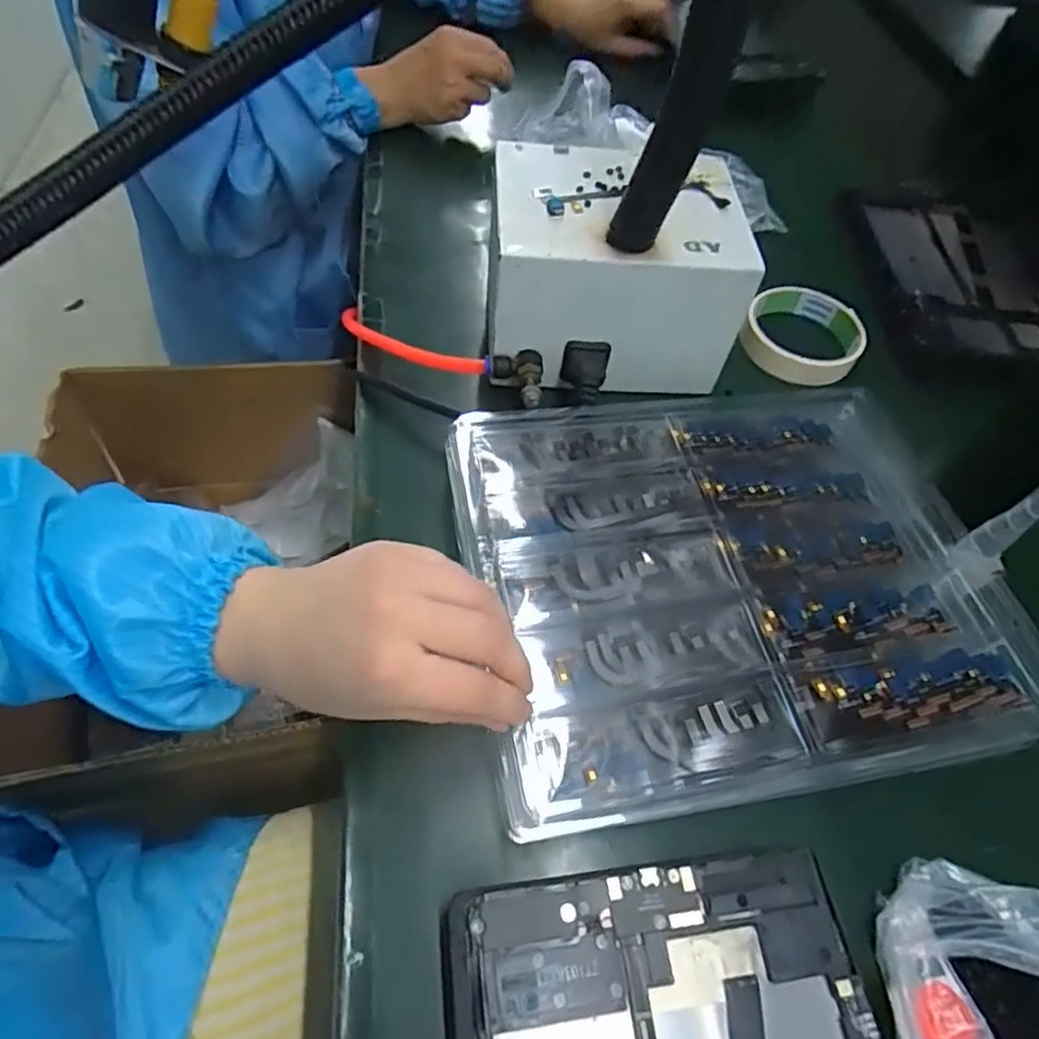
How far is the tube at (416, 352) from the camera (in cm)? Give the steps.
Endpoints: (341, 316), (486, 372)
Actual size ≈ 10.8 cm
Size in pixels = √((486 - 341)² + (372 - 316)²) = 155 px
Focal length ≈ 670 px
Depth = focal length × actual size / size in pixels = 670 × 10.8 / 155 = 46.7 cm
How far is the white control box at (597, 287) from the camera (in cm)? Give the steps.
Endpoints: (489, 272), (765, 272)
Actual size ≈ 18.6 cm
Size in pixels = 765 - 489 = 276 px
Depth = focal length × actual size / size in pixels = 670 × 18.6 / 276 = 45.2 cm
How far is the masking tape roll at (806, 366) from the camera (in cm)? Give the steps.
Endpoints: (739, 337), (867, 337)
Actual size ≈ 9.8 cm
Size in pixels = 867 - 739 = 128 px
Depth = focal length × actual size / size in pixels = 670 × 9.8 / 128 = 51.3 cm
